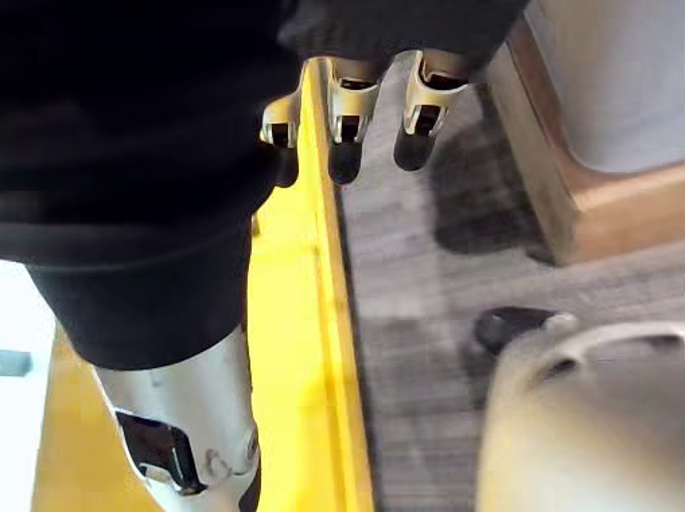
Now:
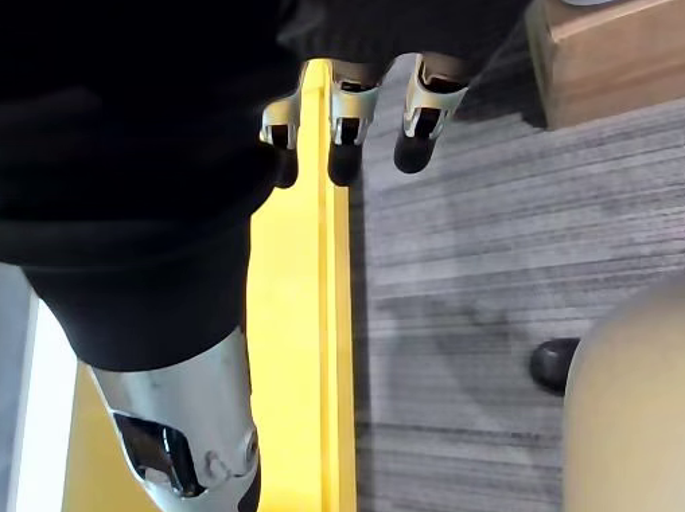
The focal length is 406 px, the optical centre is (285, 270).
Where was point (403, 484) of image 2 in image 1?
out of view
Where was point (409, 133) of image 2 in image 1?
on the gripper
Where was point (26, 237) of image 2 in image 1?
on the gripper
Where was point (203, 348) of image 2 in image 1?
on the gripper
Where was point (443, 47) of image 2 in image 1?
on the gripper
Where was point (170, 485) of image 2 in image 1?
on the gripper
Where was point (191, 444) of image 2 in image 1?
on the gripper
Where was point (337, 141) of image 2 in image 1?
on the gripper
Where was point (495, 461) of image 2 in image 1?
out of view
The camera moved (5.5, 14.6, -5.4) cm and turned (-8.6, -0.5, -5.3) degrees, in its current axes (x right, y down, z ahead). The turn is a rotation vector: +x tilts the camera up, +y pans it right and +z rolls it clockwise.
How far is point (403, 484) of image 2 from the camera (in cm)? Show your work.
Same point in image 1: out of view, so can't triangulate
Depth by eye ≈ 58.1 cm
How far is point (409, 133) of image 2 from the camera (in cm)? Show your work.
Same point in image 1: it moves with the camera, so can't triangulate
Depth by eye ≈ 14.2 cm
